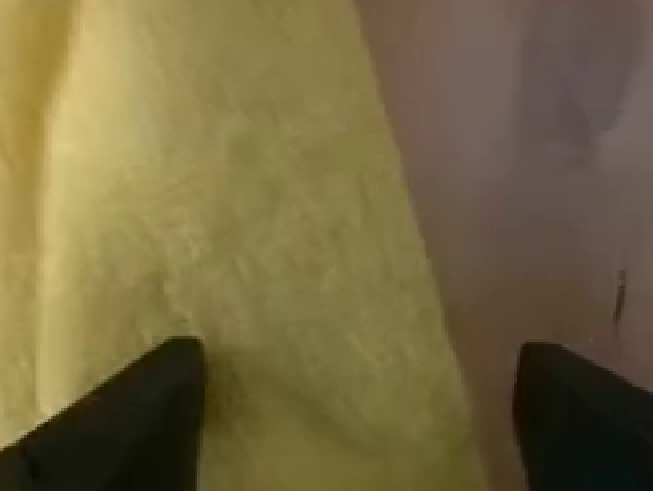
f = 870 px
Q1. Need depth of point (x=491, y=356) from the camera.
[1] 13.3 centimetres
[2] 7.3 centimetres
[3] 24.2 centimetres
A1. 1

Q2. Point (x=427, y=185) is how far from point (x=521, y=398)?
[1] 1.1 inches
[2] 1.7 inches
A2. 2

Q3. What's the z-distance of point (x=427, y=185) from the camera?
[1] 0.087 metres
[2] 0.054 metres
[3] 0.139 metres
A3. 3

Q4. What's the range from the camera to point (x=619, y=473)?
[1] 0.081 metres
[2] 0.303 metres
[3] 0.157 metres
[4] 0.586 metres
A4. 1

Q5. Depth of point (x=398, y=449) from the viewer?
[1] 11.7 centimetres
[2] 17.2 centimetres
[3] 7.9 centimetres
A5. 1

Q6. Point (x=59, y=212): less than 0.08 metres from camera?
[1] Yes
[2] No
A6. 2

